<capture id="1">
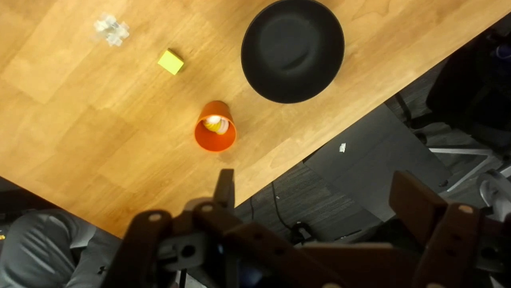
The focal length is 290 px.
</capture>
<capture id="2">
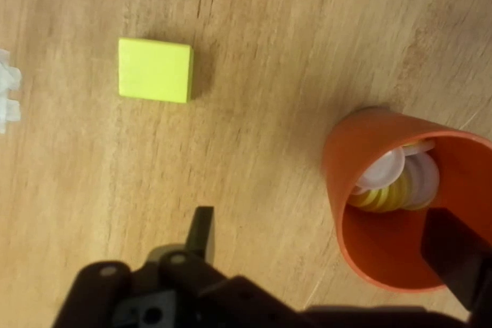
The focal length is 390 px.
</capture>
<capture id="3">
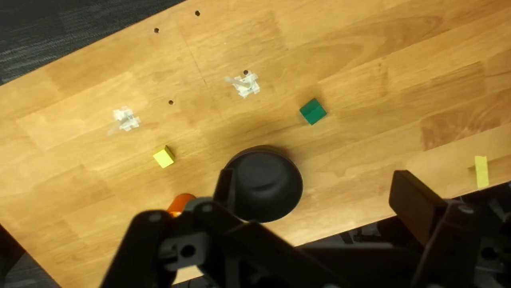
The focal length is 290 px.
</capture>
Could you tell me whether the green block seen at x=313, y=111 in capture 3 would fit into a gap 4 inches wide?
yes
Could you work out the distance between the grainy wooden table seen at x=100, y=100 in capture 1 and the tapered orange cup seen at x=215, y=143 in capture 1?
About 9.2 inches, straight-line.
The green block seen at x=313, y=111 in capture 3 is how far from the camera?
The depth is 21.8 inches.
